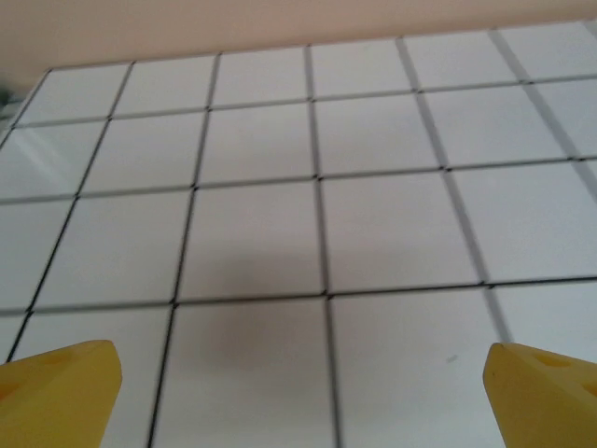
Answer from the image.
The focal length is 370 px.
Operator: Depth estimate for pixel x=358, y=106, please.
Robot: 0.340 m
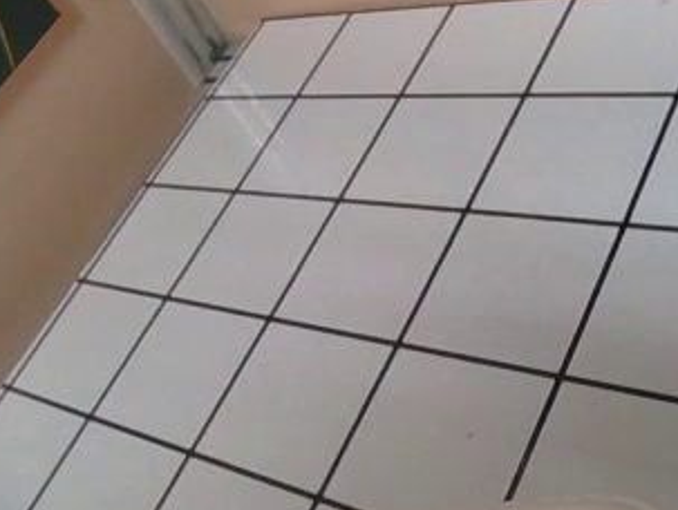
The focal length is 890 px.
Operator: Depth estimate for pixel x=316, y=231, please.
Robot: 0.601 m
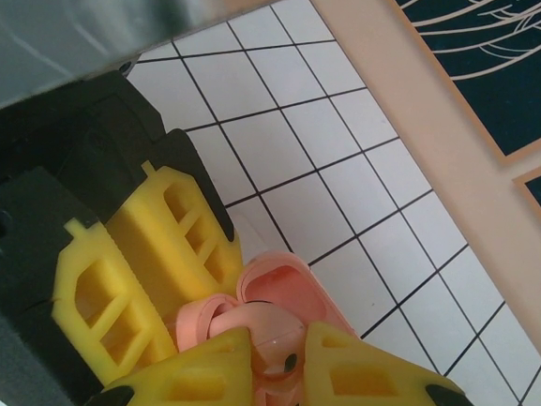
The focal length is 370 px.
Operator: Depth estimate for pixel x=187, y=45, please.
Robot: 0.477 m
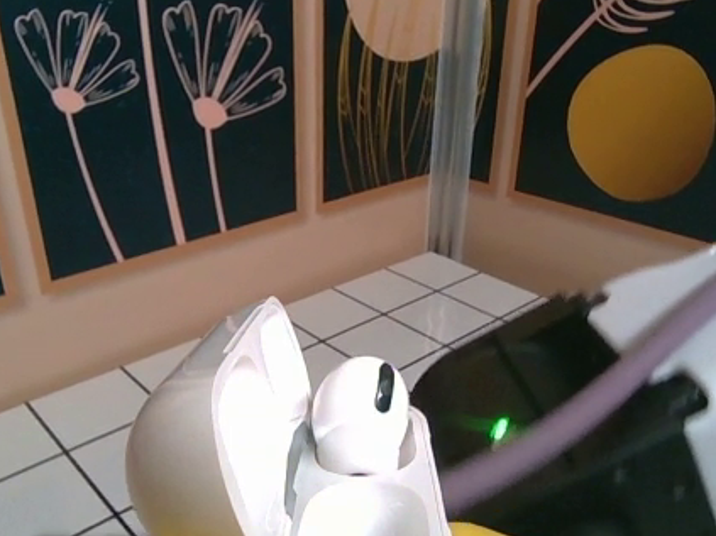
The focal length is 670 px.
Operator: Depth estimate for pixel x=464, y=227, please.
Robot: 1.028 m
